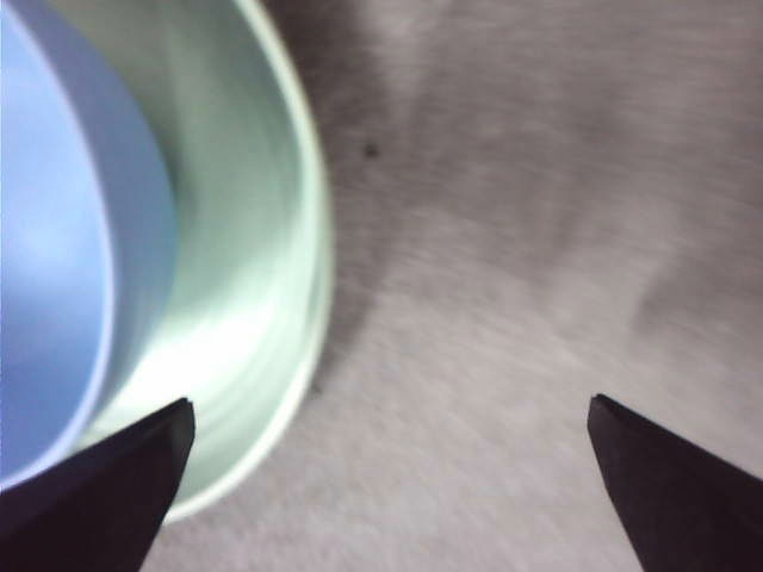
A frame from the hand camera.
1. Do we move right or left to line up with the bowl at <54, 263>?
left
2. Tell me whether the jaws would still fall short of the bowl at <54, 263> once pushed 3 centimeters along their axis.
yes
